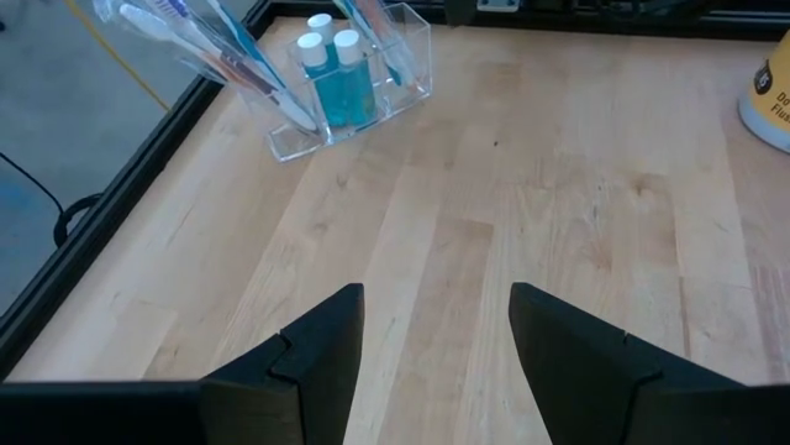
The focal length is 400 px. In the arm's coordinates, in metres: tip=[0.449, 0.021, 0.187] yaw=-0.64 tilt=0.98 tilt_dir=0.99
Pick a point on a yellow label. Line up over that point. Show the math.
Yellow label: pixel (769, 93)
Spot straight below the gripper: (441, 423)
Gap right in the image ≈ 0.290 m
Gap up in the image ≈ 0.238 m
Image right, in the arm's axes = (cos(yaw), sin(yaw)) = (cos(-0.64), sin(-0.64)) = (0.802, -0.597)
Image up, in the arm's axes = (-sin(yaw), cos(yaw)) = (0.597, 0.802)
Move = gap right × image right + gap up × image up = 0.290 × (0.802, -0.597) + 0.238 × (0.597, 0.802) = (0.375, 0.018) m
New position = tip + move = (0.449, 0.021) + (0.375, 0.018) = (0.824, 0.039) m
Length of the move = √(0.375² + 0.018²) = 0.375 m
Lined up before moving (within 0.02 m)? 0.375 ≥ 0.02, so no
